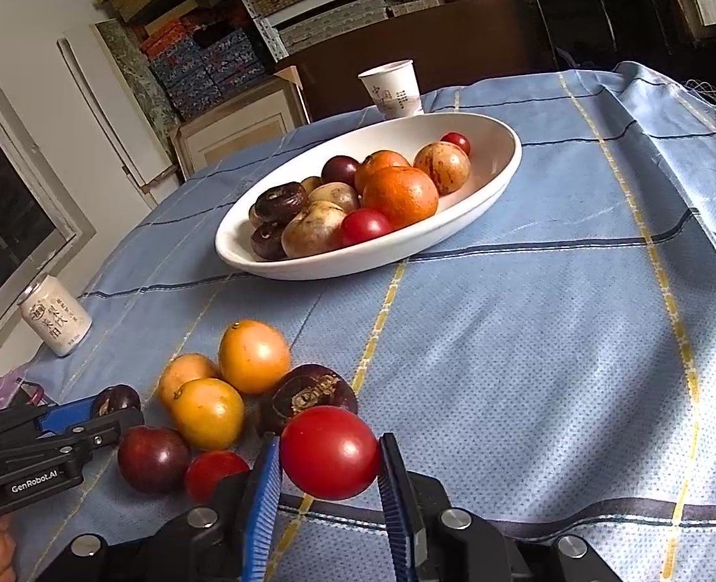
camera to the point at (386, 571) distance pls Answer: ~4.4 in
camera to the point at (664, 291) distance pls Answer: ~6.1 in
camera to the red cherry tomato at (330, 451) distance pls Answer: ~4.1 in
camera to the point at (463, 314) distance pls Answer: ~7.8 in
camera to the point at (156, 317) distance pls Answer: ~13.0 in
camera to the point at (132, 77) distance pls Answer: ~53.0 in
